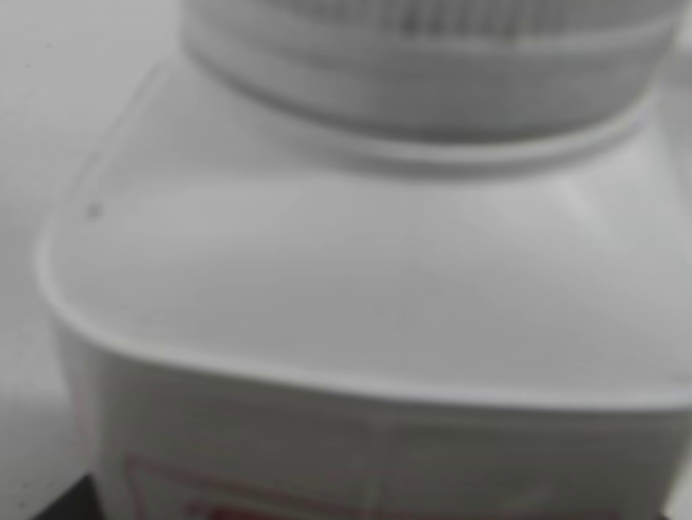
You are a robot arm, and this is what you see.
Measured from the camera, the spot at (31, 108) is 23.6 centimetres away.
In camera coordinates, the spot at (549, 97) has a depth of 25.6 centimetres.
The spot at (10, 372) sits 15.2 centimetres from the camera.
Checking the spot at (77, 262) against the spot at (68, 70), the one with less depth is the spot at (77, 262).
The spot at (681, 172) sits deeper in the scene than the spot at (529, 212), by 4.7 centimetres.
